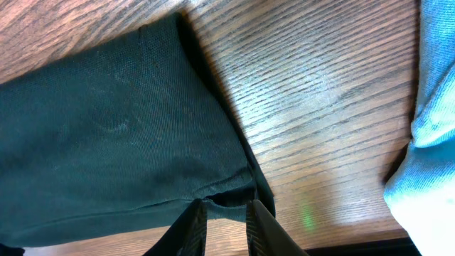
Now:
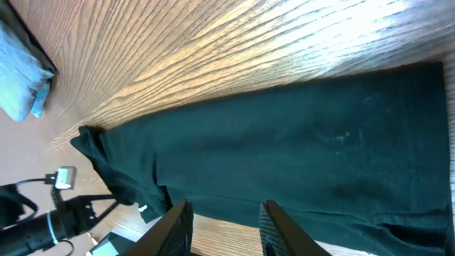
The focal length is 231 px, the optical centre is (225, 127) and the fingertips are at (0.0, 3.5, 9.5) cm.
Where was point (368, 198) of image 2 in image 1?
[185, 177]
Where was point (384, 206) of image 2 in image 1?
[201, 180]
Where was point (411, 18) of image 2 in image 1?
out of view
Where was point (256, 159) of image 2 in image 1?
[56, 171]
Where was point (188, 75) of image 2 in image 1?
out of view
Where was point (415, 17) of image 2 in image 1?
out of view
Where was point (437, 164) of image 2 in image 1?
[221, 127]
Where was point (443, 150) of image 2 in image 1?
[218, 112]
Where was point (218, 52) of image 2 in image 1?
out of view
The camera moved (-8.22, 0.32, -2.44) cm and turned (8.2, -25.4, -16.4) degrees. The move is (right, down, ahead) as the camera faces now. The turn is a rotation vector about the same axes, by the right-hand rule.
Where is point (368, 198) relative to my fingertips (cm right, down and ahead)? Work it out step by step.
In image 1: (185, 177)
Lens distortion: small
With the camera's turn undone = (185, 177) rotated by (-8.2, 25.4, 16.4) degrees = (270, 215)
Disparity in x = 270 - 368 = -98 px
Pixels from centre = 270 - 225 = 45 px
Depth = (focal length * move right - pixels from centre * move ahead) / disparity = (231 * (-8.22) - 45 * (-2.44)) / (-98) = (-1898.82 - (-109.8)) / (-98) = -1789.02 / (-98) = 18.3 cm
Right of the camera = (x - centre x) * depth / focal length = (368 - 225) * 18.3 / 231 = 11.3 cm
Down from the camera = (y - centre y) * depth / focal length = (198 - 127) * 18.3 / 231 = 5.6 cm
From the fingertips = (right, down, depth) - fingertips = (11.3, 5.6, 18.3) - (0.0, 3.5, 9.5) = (11.3, 2.1, 8.8) cm
Between the fingers? no
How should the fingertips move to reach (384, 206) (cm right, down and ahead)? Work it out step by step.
In image 1: (201, 180)
Lens distortion: small
With the camera's turn undone = (201, 180) rotated by (-8.2, 25.4, 16.4) degrees = (286, 225)
Disparity in x = 286 - 384 = -98 px
Pixels from centre = 286 - 225 = 61 px
Depth = (focal length * move right - pixels from centre * move ahead) / disparity = (231 * (-8.22) - 61 * (-2.44)) / (-98) = (-1898.82 - (-148.84)) / (-98) = -1749.98 / (-98) = 17.9 cm
Right of the camera ~ 12.5 cm
Down from the camera ~ 6.2 cm
From the fingertips = (right, down, depth) - fingertips = (12.5, 6.2, 17.9) - (0.0, 3.5, 9.5) = (12.5, 2.7, 8.4) cm
Between the fingers? no
